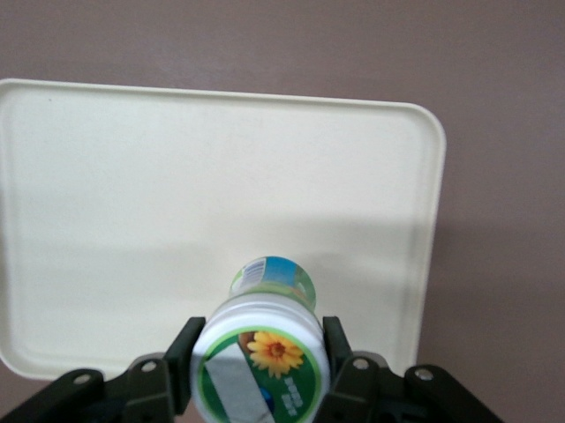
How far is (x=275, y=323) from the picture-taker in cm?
12.5

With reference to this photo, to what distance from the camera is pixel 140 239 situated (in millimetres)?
303

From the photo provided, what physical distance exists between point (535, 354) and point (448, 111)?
235 millimetres

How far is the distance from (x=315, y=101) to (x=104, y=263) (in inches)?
9.27

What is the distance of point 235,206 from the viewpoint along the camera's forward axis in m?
0.295

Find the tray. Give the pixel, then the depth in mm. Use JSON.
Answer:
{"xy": [160, 195], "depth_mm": 296}

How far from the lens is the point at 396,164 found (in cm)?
28.4

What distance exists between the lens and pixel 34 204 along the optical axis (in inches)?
11.86

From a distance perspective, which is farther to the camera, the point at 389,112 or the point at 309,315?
the point at 389,112

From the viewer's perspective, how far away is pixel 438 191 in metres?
0.282

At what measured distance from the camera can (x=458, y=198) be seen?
0.946 ft

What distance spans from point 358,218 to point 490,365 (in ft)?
0.614

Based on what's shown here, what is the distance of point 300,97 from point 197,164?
103mm

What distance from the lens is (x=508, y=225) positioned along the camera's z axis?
29.0cm

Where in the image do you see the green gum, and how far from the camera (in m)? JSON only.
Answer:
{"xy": [262, 348], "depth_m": 0.126}

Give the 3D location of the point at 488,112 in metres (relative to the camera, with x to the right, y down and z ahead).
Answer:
(0.165, -0.082, 0.276)

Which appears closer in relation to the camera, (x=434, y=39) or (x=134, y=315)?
(x=434, y=39)

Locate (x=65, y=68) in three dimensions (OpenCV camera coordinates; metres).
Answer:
(-0.186, -0.121, 0.283)

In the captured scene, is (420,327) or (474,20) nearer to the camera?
(474,20)
